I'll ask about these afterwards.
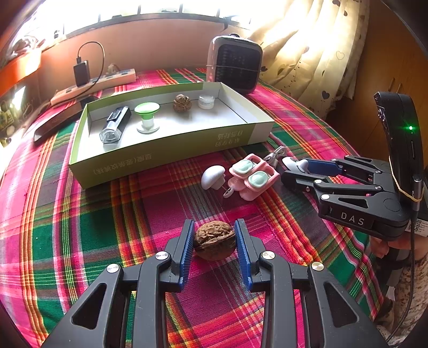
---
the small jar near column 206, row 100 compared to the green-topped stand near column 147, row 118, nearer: green-topped stand
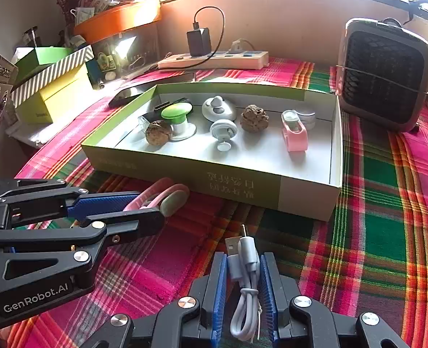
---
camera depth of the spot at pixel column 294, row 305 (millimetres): 67
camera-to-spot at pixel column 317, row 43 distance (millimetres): 434
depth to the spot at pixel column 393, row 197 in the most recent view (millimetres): 143
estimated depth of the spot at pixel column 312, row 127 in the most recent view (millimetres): 222
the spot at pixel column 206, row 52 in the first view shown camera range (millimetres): 468
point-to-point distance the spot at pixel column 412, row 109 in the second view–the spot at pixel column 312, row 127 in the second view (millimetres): 129
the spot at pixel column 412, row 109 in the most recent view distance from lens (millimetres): 171
